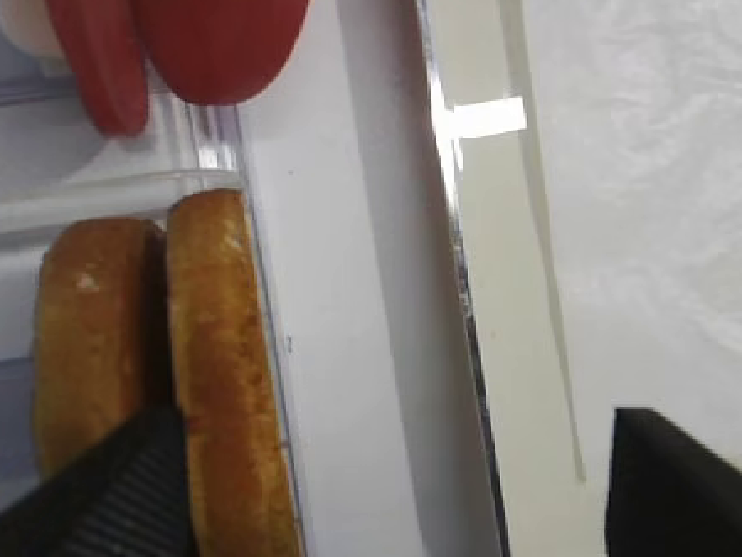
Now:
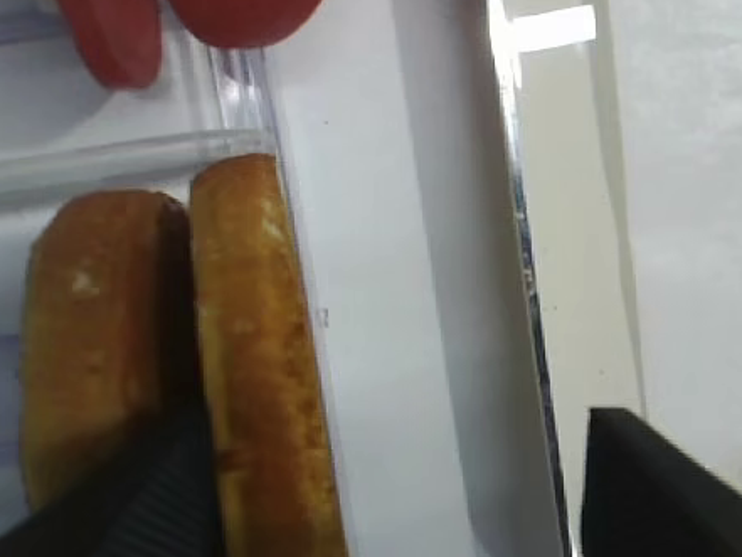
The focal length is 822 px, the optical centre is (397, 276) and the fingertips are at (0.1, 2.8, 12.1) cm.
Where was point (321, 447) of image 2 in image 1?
[268, 413]
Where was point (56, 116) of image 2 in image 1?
[54, 165]
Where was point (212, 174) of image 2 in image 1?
[186, 201]
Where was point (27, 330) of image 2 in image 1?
[41, 321]
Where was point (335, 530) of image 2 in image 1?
[279, 486]
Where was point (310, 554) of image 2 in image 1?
[258, 505]
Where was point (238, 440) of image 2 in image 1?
[199, 408]
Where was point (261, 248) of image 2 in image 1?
[223, 257]
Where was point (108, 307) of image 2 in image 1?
[107, 301]
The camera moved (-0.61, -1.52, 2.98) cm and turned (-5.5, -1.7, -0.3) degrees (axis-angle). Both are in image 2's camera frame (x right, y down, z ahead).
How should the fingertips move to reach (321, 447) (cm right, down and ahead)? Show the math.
Same point in image 1: (268, 413)
Lens distortion: small
Corrected for the turn = (268, 413) rotated by (5.5, 1.7, 0.3) degrees = (294, 332)
Parallax in y = 332 - 447 = -115 px
Pixels from centre = 332 - 276 = 56 px
Depth = (focal length · move down - pixels from centre · move ahead) / parallax = (822 · (-1.52) - 56 · 2.98) / (-115) = (-1249.44 - 166.88) / (-115) = -1416.32 / (-115) = 12.3 cm
Right of the camera = (x - centre x) · depth / focal length = (321 - 397) · 12.3 / 822 = -1.1 cm
Down from the camera = (y - centre y) · depth / focal length = (447 - 276) · 12.3 / 822 = 2.6 cm
Offset = (right, down, depth) - fingertips = (-1.1, 2.6, 12.3) - (0.1, 2.8, 12.1) = (-1.2, -0.2, 0.2) cm
Is that point where the fingertips would close? yes
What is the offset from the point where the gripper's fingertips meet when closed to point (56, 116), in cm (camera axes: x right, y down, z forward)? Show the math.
Same point in image 1: (54, 165)
Lens distortion: small
Corrected for the turn = (54, 165) rotated by (5.5, 1.7, 0.3) degrees = (77, 83)
Parallax in y = 83 - 116 = -33 px
Pixels from centre = 83 - 276 = -193 px
Depth = (focal length · move down - pixels from centre · move ahead) / parallax = (822 · (-1.52) - (-193) · 2.98) / (-33) = (-1249.44 - (-575.14)) / (-33) = -674.3 / (-33) = 20.4 cm
Right of the camera = (x - centre x) · depth / focal length = (56 - 397) · 20.4 / 822 = -8.5 cm
Down from the camera = (y - centre y) · depth / focal length = (116 - 276) · 20.4 / 822 = -4.0 cm
Offset = (right, down, depth) - fingertips = (-8.5, -4.0, 20.4) - (0.1, 2.8, 12.1) = (-8.6, -6.8, 8.3) cm
Is that point where the fingertips would close? no
